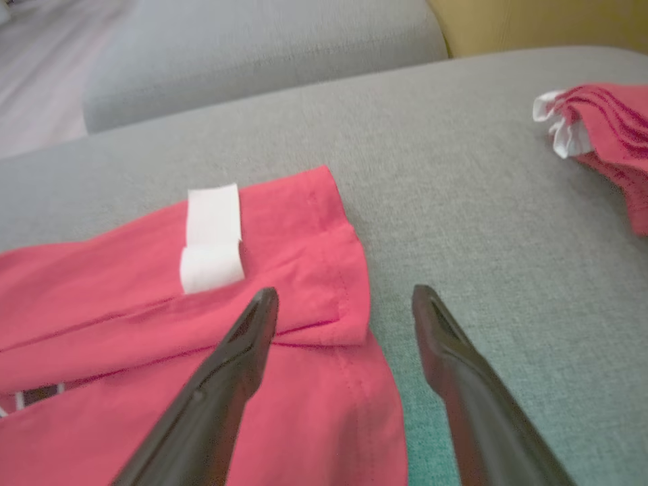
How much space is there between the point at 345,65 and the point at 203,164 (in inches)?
12.09

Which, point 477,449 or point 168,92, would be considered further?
point 168,92

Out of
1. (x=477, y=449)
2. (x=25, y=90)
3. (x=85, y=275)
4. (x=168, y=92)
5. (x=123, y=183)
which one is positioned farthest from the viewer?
(x=25, y=90)

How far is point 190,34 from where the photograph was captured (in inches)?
19.53

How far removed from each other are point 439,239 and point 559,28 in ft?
1.256

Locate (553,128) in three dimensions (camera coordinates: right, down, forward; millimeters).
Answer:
(136, -68, 194)

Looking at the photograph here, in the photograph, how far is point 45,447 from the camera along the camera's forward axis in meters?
0.127

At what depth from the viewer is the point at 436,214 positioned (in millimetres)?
182

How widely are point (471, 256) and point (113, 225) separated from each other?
8.40 inches

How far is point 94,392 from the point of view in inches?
5.16

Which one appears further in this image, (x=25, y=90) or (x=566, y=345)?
(x=25, y=90)

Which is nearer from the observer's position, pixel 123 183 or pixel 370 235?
pixel 370 235

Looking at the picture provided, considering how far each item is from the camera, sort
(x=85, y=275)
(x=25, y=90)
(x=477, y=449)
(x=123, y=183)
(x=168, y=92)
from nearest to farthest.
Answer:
1. (x=477, y=449)
2. (x=85, y=275)
3. (x=123, y=183)
4. (x=168, y=92)
5. (x=25, y=90)

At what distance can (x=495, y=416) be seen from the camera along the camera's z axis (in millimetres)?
59

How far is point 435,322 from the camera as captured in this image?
0.283ft

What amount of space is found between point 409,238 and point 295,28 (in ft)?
1.374

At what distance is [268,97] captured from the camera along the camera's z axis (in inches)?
12.31

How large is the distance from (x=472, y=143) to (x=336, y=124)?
9.7 centimetres

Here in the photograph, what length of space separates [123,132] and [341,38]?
30.3cm

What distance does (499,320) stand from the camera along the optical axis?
14.1cm

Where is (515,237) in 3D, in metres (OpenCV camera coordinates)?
(0.098, -0.003, 0.166)

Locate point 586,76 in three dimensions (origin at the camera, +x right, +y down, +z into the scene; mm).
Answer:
(213, -136, 264)

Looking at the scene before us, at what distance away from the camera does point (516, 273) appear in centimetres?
15.3
